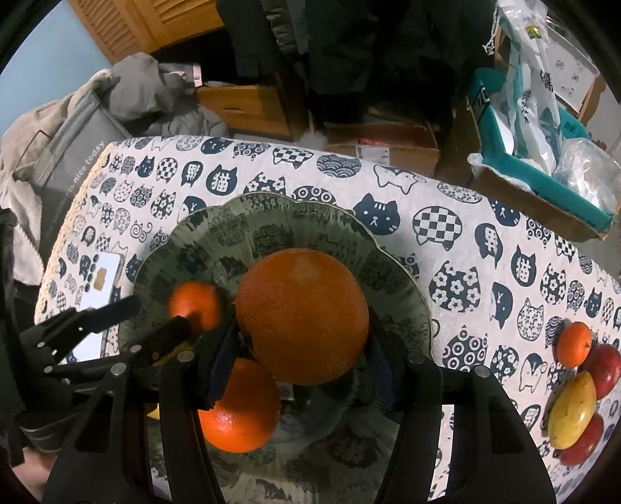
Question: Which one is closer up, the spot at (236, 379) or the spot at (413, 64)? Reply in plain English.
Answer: That's the spot at (236, 379).

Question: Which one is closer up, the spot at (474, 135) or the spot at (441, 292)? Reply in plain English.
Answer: That's the spot at (441, 292).

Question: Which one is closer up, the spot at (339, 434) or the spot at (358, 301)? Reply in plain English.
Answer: That's the spot at (358, 301).

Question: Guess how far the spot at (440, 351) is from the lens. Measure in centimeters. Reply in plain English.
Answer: Around 13.2 cm.

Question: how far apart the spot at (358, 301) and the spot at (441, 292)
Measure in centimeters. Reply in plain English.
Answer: It's about 9.4 cm.

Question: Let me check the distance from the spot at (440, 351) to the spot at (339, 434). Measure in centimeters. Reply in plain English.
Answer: Just about 9.2 cm.

